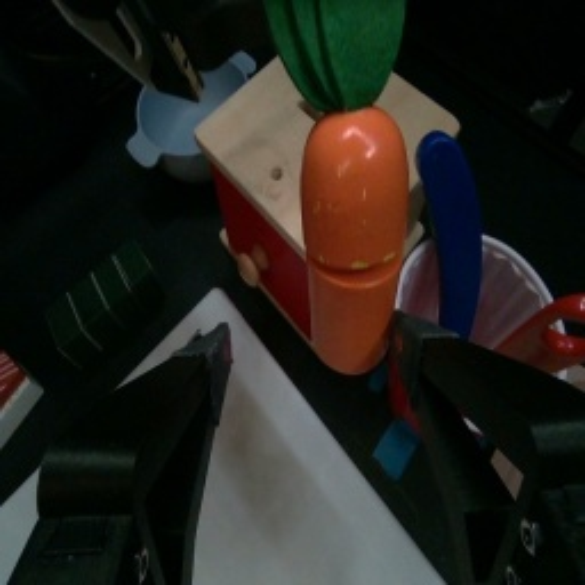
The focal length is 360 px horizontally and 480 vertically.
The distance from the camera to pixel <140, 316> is 334 mm.
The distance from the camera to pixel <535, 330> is 131 mm.
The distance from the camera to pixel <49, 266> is 372 mm.
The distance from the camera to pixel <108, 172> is 418 mm.
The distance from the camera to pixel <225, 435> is 296 mm.
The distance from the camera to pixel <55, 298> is 357 mm.
